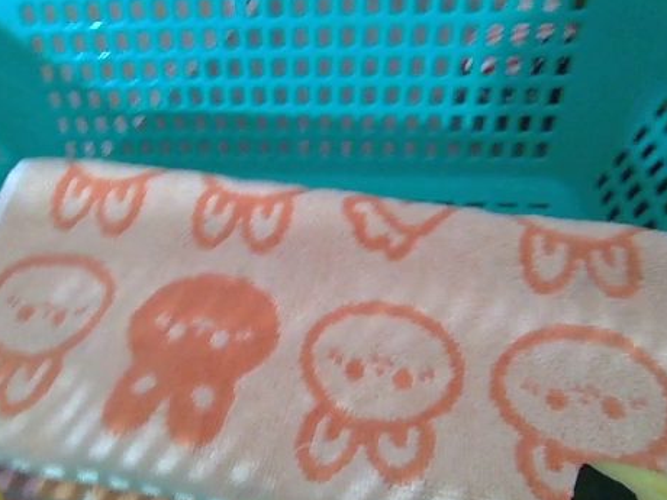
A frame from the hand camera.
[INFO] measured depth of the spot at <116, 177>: 9.1 in
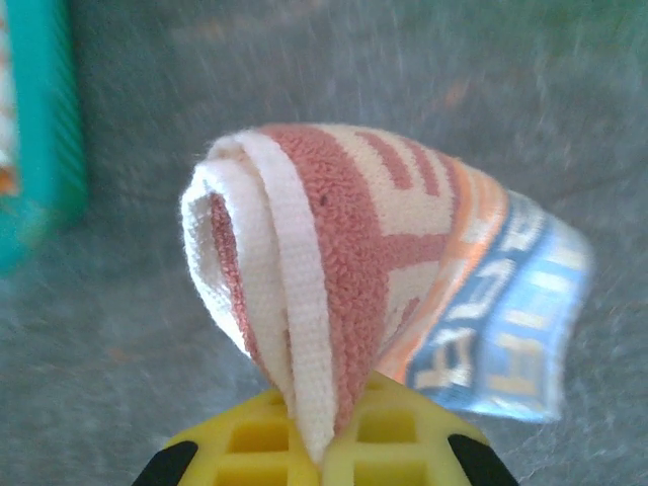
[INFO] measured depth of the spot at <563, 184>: 10.4 in
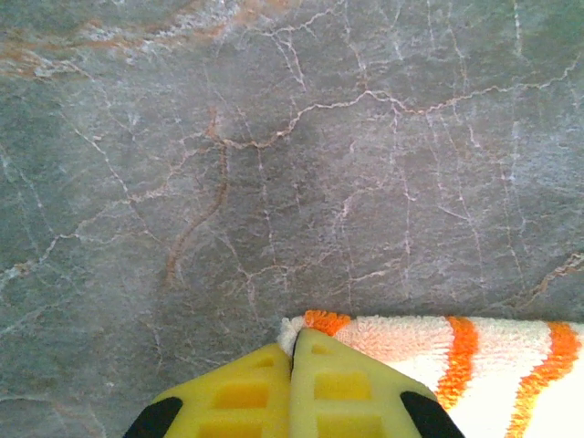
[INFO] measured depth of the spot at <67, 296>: 3.5 in
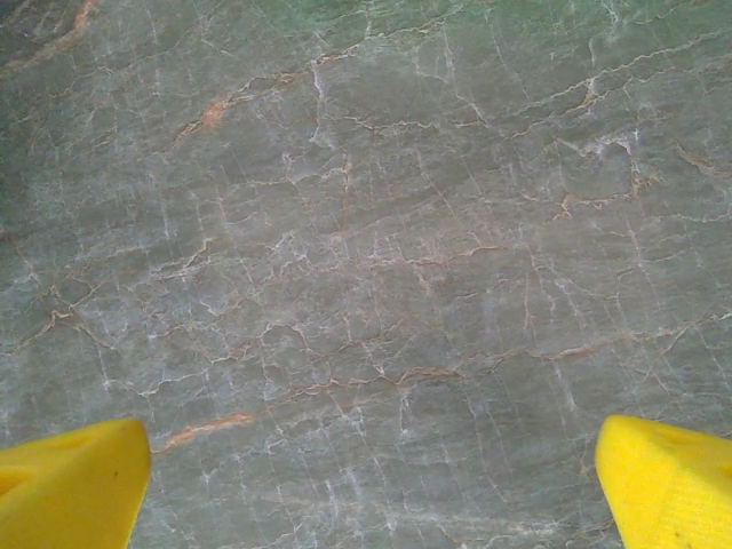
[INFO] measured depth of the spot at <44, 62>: 10.8 in
